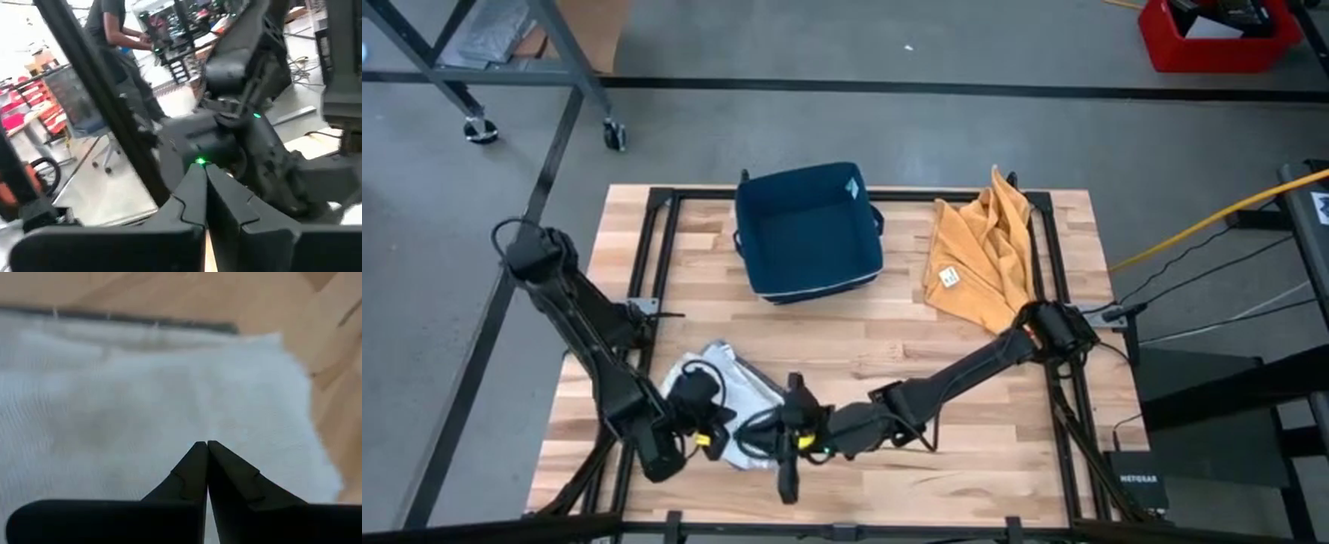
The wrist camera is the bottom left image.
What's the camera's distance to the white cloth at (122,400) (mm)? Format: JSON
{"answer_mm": 174}
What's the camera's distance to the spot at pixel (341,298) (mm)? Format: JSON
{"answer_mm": 325}
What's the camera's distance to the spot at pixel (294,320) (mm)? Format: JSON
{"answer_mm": 275}
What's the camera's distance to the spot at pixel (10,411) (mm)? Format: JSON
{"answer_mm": 143}
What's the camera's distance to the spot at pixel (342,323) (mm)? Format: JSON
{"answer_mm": 313}
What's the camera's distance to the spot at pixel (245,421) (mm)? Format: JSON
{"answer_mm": 216}
